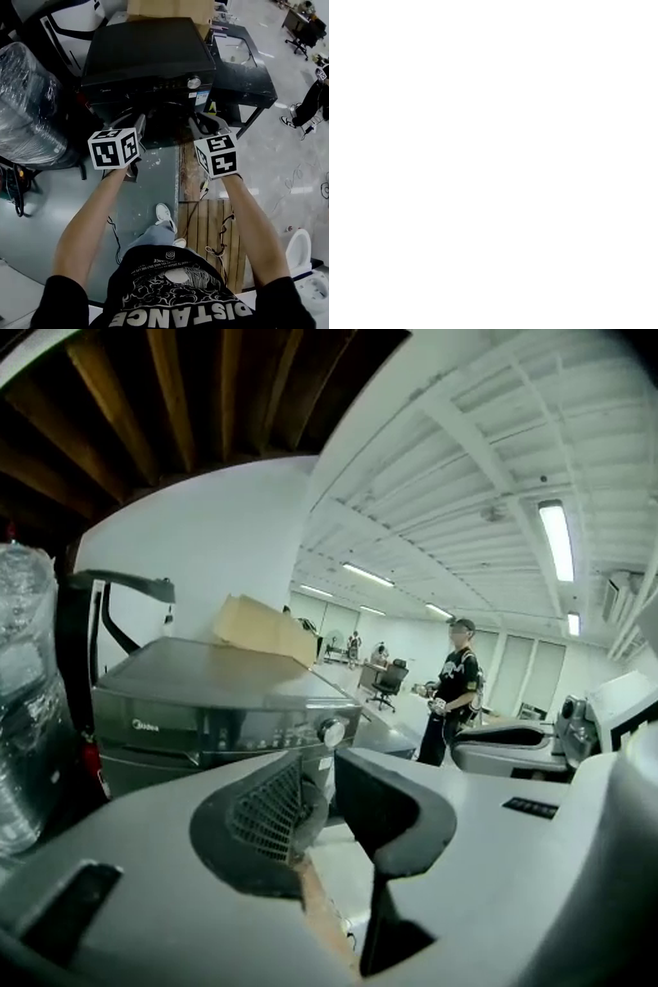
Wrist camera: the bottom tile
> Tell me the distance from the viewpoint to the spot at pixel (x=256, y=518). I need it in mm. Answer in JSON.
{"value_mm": 1221}
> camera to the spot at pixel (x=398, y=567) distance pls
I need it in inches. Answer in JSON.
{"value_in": 137.2}
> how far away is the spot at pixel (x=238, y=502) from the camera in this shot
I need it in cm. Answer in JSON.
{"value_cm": 111.3}
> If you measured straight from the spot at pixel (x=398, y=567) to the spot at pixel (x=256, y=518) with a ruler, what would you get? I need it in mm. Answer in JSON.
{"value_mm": 3021}
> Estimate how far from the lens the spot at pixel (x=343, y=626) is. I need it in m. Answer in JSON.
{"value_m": 5.684}
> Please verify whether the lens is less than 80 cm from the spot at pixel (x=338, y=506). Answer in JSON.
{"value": false}
